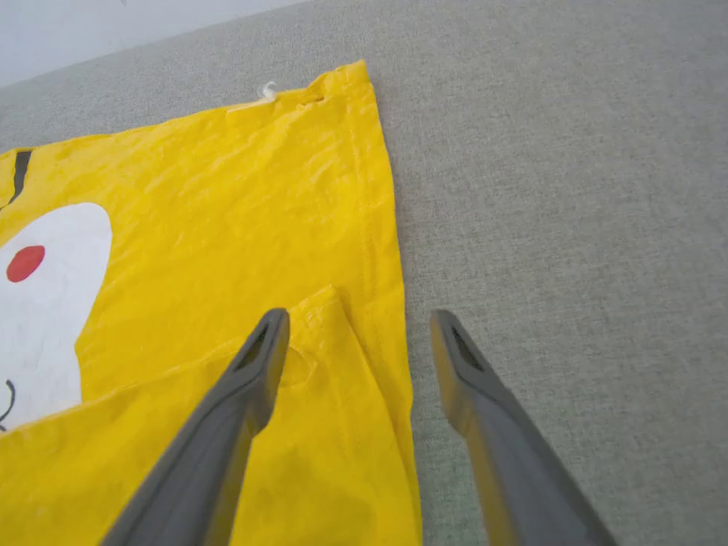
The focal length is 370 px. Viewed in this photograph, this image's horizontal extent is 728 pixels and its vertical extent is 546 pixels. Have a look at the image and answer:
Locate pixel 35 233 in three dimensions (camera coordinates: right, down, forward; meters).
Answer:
(-0.180, -0.021, 0.198)

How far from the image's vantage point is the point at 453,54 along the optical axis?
0.226 metres

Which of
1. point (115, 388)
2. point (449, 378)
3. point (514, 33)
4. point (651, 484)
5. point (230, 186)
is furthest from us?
point (514, 33)

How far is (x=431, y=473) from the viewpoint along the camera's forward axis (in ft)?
0.434

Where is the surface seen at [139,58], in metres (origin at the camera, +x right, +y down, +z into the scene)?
(-0.184, -0.177, 0.299)

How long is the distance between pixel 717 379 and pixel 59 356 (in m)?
0.267

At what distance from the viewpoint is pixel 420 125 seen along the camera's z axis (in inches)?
7.83

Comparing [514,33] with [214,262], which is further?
[514,33]

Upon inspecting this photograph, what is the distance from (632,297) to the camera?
147 mm

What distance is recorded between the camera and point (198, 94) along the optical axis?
24.4 centimetres

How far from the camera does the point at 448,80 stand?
0.702ft

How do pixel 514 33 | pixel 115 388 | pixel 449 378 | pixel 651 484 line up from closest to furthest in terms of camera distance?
1. pixel 449 378
2. pixel 651 484
3. pixel 115 388
4. pixel 514 33

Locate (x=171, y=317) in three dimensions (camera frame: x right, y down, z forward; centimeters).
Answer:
(-8.6, 2.0, 16.5)

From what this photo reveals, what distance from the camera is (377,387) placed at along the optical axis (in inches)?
5.48

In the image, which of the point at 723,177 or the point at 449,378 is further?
the point at 723,177

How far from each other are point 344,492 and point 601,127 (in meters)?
0.201

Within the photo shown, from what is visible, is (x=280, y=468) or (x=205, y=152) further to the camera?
(x=205, y=152)

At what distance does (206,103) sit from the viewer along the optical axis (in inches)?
9.35

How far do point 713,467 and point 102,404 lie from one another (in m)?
0.226

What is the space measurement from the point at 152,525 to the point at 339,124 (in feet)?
0.620

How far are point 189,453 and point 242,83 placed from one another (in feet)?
0.796

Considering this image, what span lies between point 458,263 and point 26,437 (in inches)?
7.60

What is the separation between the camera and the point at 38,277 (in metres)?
0.184
